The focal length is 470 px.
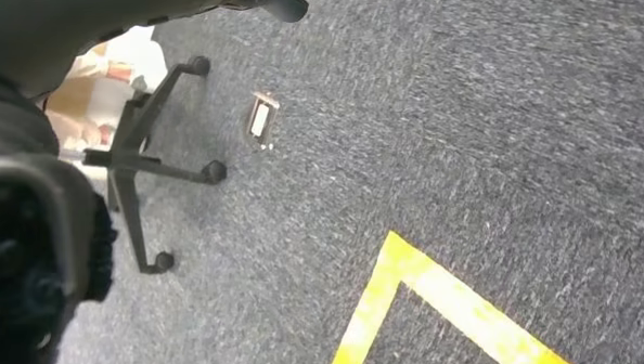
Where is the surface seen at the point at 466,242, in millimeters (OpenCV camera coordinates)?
(187, 77, 596)

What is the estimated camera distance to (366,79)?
0.745 meters

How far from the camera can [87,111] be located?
1.430 meters

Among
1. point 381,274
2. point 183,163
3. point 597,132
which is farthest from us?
point 183,163

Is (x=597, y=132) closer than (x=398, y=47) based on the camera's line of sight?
Yes

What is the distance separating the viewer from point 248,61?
994 mm

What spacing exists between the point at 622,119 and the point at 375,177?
350mm

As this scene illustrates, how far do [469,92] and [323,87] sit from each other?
0.952 ft

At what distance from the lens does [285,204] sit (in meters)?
0.871

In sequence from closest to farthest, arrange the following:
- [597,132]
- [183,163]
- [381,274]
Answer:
[597,132]
[381,274]
[183,163]

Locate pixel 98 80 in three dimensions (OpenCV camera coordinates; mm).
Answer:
(-647, -297, 1408)

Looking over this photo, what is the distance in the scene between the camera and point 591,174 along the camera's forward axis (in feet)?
1.601

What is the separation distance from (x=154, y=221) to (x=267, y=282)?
1.584 feet

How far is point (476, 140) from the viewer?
59.6 centimetres

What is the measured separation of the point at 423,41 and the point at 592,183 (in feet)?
1.027

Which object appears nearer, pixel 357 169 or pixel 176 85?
pixel 357 169

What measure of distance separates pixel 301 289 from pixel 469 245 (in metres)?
0.336

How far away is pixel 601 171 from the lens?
0.481 m

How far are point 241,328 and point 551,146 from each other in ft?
2.218

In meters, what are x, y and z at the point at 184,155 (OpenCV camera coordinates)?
(-0.326, -0.065, 1.161)

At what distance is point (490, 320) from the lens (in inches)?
22.22

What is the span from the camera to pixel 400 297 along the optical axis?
0.668 m

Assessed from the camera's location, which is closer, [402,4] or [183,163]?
[402,4]
